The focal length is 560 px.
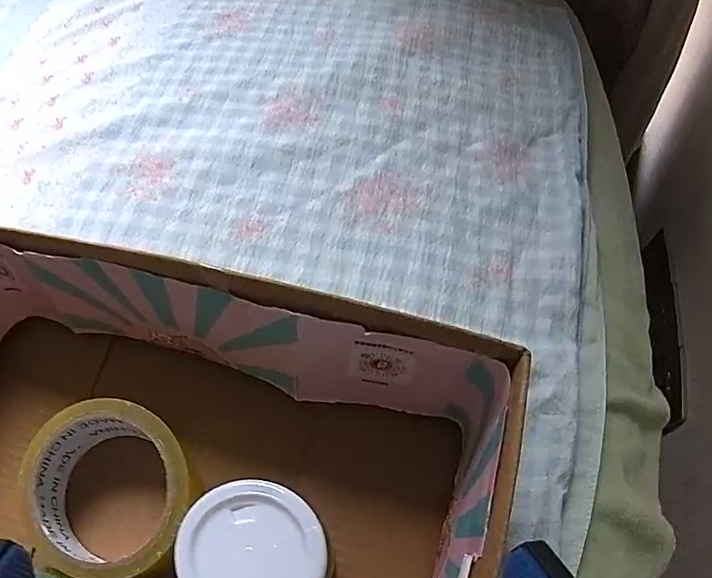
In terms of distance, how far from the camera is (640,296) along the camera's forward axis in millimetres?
395

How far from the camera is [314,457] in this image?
289mm

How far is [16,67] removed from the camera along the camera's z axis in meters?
0.466

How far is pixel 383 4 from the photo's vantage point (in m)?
0.509

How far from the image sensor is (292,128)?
413 millimetres

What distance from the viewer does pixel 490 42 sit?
488mm

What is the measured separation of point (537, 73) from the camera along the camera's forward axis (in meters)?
0.469

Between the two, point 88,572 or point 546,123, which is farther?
point 546,123

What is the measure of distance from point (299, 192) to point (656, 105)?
1.831ft

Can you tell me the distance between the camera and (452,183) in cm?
39.7

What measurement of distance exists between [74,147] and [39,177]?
0.038 meters

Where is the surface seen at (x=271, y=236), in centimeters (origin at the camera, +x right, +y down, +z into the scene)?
(-5.5, -3.5, 36.5)

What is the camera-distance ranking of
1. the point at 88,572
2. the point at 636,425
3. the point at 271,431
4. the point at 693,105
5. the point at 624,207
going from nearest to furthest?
the point at 88,572 → the point at 271,431 → the point at 636,425 → the point at 624,207 → the point at 693,105

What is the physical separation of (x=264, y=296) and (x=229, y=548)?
11.2 centimetres

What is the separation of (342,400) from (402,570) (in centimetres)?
9.6

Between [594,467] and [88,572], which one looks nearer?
[88,572]

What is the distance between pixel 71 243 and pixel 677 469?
0.562 m

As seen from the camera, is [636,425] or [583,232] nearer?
[636,425]

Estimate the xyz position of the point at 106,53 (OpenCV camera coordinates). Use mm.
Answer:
(-228, -239, 469)

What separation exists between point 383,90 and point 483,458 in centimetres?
31.7

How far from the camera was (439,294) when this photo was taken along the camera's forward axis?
0.348 metres

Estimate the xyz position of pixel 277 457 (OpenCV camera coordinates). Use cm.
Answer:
(-4.2, 9.1, 28.8)

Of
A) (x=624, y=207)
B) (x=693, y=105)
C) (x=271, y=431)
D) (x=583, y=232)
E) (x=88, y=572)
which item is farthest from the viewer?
(x=693, y=105)
